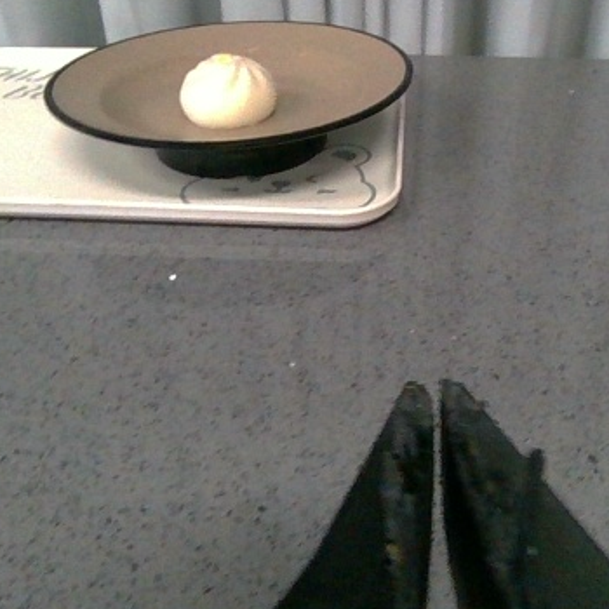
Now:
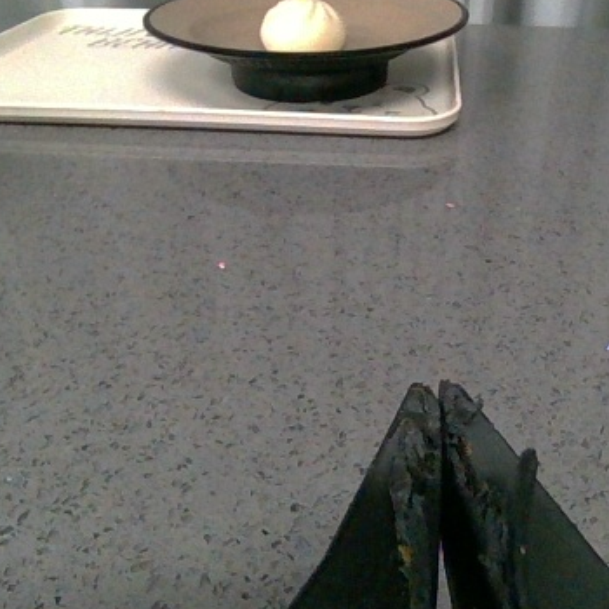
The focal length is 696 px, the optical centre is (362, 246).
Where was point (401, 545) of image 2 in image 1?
on the gripper
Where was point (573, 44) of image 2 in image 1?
[538, 81]
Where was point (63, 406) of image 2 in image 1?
out of view
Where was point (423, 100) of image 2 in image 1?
[363, 172]
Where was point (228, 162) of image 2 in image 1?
[131, 272]
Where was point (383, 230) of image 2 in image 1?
[295, 378]
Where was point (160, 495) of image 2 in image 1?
out of view
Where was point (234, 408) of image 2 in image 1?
out of view
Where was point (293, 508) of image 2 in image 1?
out of view
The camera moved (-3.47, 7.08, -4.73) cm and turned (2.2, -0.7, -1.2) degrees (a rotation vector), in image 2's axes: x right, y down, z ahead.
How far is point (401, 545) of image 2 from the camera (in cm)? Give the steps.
Same point in image 1: it moves with the camera, so can't triangulate
Depth by eye ~ 6.7 cm
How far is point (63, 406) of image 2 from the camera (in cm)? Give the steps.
Same point in image 1: out of view, so can't triangulate
Depth by eye ~ 22.3 cm
